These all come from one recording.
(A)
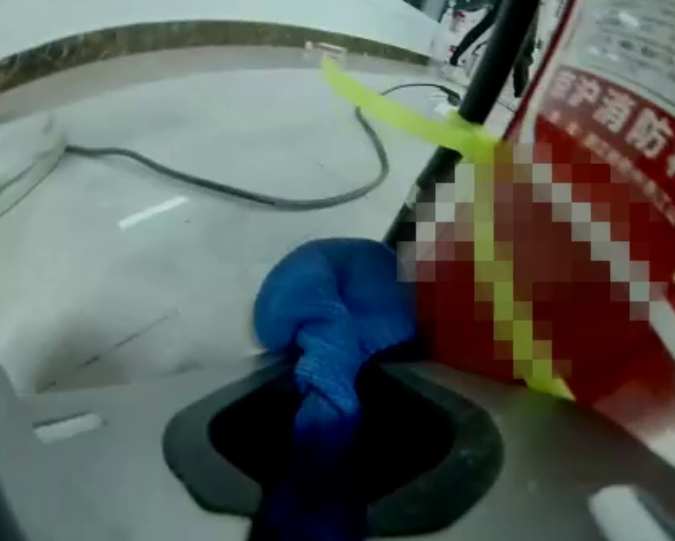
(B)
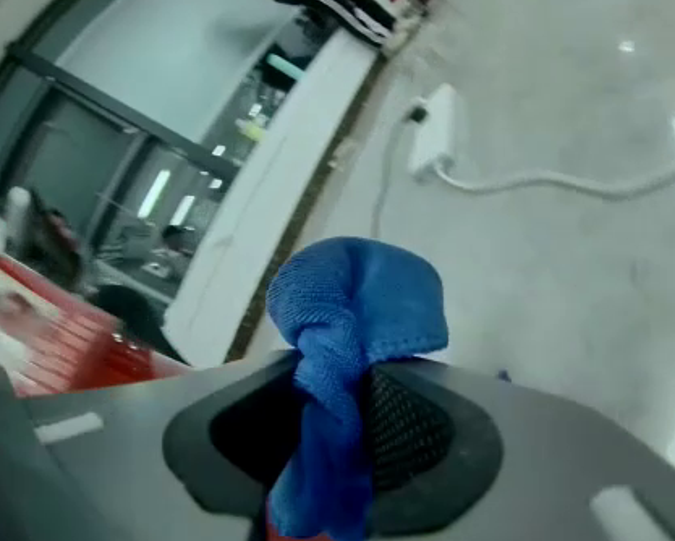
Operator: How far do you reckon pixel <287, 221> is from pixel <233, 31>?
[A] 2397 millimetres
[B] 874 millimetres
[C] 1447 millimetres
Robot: [C]
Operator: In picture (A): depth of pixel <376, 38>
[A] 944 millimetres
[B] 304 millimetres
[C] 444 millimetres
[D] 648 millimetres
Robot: [A]
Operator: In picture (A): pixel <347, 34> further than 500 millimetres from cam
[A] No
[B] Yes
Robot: [B]
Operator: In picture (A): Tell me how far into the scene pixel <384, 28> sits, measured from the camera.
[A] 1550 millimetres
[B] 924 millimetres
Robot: [B]
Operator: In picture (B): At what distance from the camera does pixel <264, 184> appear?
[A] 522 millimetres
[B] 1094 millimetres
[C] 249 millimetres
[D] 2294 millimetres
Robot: [B]
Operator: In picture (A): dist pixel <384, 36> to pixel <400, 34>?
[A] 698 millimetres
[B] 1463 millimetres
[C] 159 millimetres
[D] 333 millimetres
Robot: [C]
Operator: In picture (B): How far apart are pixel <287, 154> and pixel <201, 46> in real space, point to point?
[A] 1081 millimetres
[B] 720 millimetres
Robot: [A]
